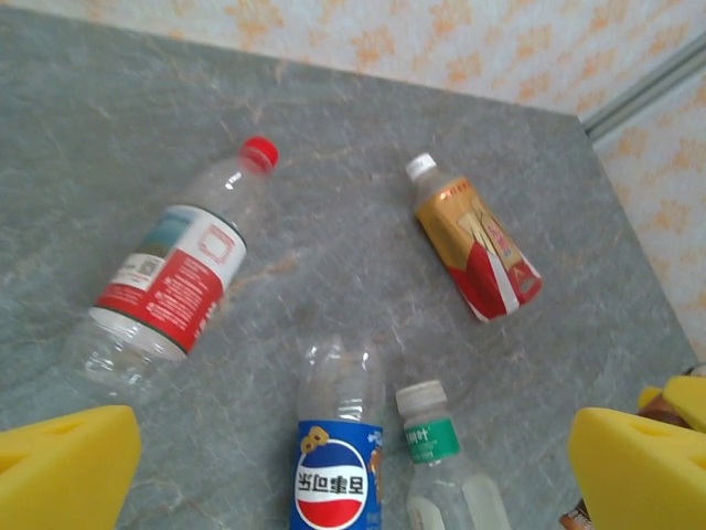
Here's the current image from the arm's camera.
If the white-labelled bottle seen at (140,328) is tapped gently on its left side as the camera sees it, so it shifts a bit, are the white cap seen at (423,162) and the white-labelled bottle seen at (140,328) further apart or closer together afterwards?
closer together
Would pulling the white-labelled bottle seen at (140,328) to the left bring it closer to the centre of the photo?
no
If the gripper traveled in a straight line from the camera to each object, which trip would be longer, the white-labelled bottle seen at (140,328) or the white cap seen at (423,162)?
the white cap
